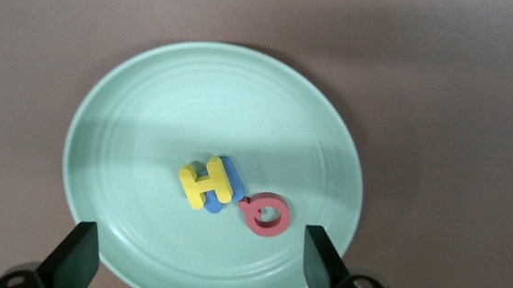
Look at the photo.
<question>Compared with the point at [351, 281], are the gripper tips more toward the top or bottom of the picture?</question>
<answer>Top.</answer>
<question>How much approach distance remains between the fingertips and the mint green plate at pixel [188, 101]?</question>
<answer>Around 0.081 m.</answer>
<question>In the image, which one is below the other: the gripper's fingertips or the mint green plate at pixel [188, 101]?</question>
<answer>The gripper's fingertips.</answer>
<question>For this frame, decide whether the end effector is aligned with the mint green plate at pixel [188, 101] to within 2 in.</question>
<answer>No.</answer>
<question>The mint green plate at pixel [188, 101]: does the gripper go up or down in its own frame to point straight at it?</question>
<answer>Up.</answer>
